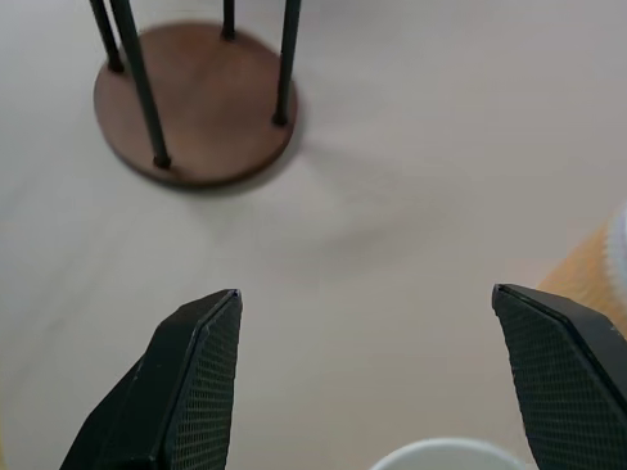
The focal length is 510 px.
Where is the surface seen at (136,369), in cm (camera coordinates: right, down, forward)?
(-2.5, 1.9, 7.2)

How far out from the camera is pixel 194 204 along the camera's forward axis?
244mm

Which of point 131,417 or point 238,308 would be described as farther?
point 238,308

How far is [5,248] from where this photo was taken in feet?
0.723

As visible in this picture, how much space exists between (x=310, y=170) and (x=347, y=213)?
0.100 feet

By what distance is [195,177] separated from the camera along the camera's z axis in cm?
24.6

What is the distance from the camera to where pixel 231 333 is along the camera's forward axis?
9.5 centimetres

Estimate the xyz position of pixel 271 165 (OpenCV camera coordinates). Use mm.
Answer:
(-21, -36, 261)

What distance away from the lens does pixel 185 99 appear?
261 millimetres

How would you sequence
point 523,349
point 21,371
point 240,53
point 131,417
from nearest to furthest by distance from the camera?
1. point 131,417
2. point 523,349
3. point 21,371
4. point 240,53

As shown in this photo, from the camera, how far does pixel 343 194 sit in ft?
0.848

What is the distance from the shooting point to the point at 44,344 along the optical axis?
20.6 centimetres

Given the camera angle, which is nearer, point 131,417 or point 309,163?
point 131,417

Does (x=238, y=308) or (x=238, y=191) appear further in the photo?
(x=238, y=191)

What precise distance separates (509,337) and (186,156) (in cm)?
19.0

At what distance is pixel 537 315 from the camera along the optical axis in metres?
0.084

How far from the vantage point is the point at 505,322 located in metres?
0.099

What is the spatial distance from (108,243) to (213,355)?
0.167 meters

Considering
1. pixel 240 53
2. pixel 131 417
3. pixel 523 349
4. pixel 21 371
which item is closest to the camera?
pixel 131 417

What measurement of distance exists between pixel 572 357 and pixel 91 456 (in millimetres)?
66

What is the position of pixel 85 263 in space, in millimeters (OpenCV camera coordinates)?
(-101, 13, 224)

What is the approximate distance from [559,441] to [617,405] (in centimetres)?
1.6
